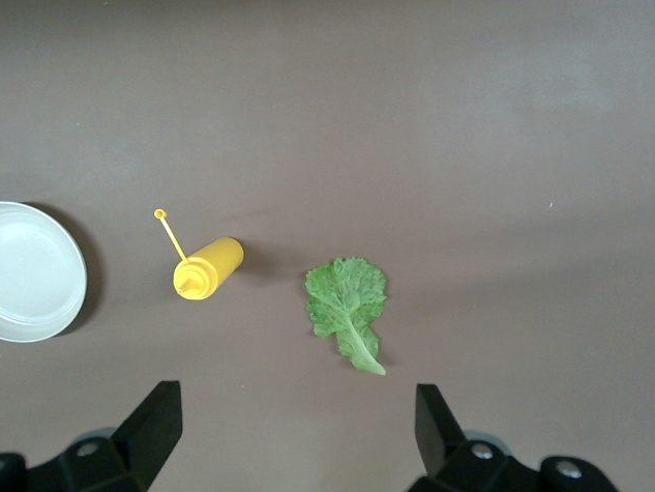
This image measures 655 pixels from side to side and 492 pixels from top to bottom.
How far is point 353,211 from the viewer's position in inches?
21.65

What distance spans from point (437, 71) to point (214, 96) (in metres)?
0.292

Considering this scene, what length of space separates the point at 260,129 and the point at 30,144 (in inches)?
12.32

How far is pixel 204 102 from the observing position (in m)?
0.527

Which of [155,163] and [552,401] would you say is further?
[552,401]

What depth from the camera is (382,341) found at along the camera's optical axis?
1.913ft

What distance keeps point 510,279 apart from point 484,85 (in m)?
0.266

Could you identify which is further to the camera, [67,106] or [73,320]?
[73,320]

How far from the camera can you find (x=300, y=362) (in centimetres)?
58.9

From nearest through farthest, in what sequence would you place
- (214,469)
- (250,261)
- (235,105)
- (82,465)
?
(82,465)
(235,105)
(250,261)
(214,469)

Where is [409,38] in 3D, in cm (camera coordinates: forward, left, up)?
(51.1, -10.5, 26.5)

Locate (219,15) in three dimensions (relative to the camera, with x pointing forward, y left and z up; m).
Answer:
(0.509, 0.137, 0.295)

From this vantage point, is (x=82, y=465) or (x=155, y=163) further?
(x=155, y=163)

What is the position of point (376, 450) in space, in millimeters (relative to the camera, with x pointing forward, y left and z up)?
(613, -75, -315)

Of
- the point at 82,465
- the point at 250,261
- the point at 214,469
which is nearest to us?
the point at 82,465

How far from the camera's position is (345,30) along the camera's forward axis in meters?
0.510

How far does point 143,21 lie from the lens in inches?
20.11

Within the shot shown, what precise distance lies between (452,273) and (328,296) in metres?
0.178

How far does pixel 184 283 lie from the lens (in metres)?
0.411

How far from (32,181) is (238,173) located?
285 millimetres

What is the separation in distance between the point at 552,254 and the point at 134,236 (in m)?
0.586

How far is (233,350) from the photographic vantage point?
58.7 cm

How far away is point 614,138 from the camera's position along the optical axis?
53.0 centimetres
